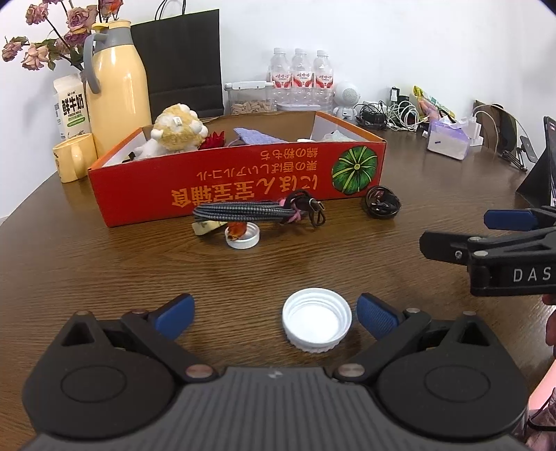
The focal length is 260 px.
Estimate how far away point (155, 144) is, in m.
0.328
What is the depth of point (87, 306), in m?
0.160
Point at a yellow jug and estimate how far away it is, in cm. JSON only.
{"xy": [116, 80], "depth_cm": 36.7}
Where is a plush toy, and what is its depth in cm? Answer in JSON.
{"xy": [177, 134], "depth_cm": 27.8}
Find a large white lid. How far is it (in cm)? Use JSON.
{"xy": [316, 320], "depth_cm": 14.6}
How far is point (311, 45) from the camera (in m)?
0.619
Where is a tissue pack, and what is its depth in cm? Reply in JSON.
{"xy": [448, 143], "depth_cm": 48.5}
